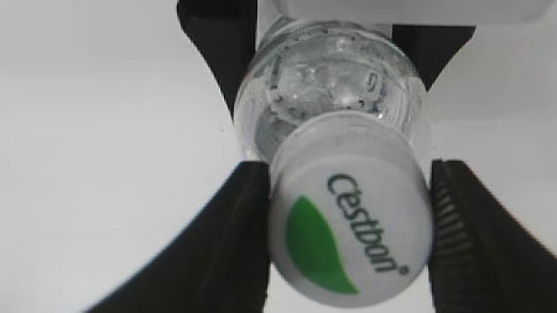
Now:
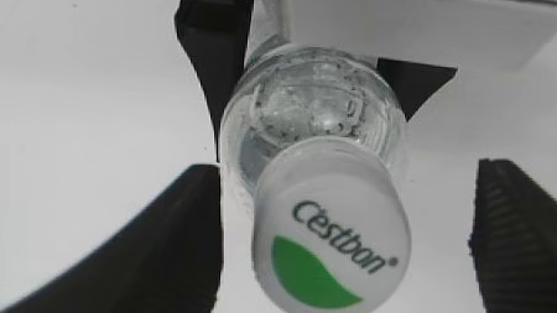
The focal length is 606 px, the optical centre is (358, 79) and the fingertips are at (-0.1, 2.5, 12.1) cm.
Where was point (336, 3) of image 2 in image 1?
out of view
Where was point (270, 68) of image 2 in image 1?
[278, 47]
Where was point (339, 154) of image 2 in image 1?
[353, 130]
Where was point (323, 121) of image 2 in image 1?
[343, 99]
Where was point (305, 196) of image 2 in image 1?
[313, 177]
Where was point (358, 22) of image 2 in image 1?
out of view
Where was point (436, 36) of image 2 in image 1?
out of view
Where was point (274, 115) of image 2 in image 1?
[293, 98]
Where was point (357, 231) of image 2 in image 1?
[371, 211]
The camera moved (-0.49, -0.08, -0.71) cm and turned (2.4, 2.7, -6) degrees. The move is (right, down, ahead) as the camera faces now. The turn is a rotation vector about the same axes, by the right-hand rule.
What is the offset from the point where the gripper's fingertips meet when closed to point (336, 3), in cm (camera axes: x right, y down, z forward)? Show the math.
Match in image 1: out of view, so can't triangulate
Depth ~ 12.7 cm
Right of the camera = (x - centre x) * depth / focal length = (336 - 358) * 12.7 / 606 = -0.5 cm
Down from the camera = (y - centre y) * depth / focal length = (3 - 79) * 12.7 / 606 = -1.6 cm
Offset = (right, down, depth) - fingertips = (-0.5, -1.6, 12.7) - (-0.1, 2.5, 12.1) = (-0.4, -4.1, 0.6) cm
Between the fingers? no
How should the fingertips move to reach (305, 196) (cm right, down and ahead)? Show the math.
Match in image 1: (313, 177)
Lens distortion: small
Corrected for the turn = (313, 177) rotated by (-2.4, -2.7, 6) degrees = (272, 197)
Disparity in x = 272 - 305 = -33 px
Pixels from centre = 272 - 358 = -86 px
Depth = (focal length * move right - pixels from centre * move ahead) / disparity = (606 * (-0.49) - (-86) * (-0.71)) / (-33) = (-296.94 - 61.06) / (-33) = -358 / (-33) = 10.8 cm
Right of the camera = (x - centre x) * depth / focal length = (305 - 358) * 10.8 / 606 = -0.9 cm
Down from the camera = (y - centre y) * depth / focal length = (196 - 79) * 10.8 / 606 = 2.1 cm
Offset = (right, down, depth) - fingertips = (-0.9, 2.1, 10.8) - (-0.1, 2.5, 12.1) = (-0.8, -0.4, -1.3) cm
Between the fingers? yes
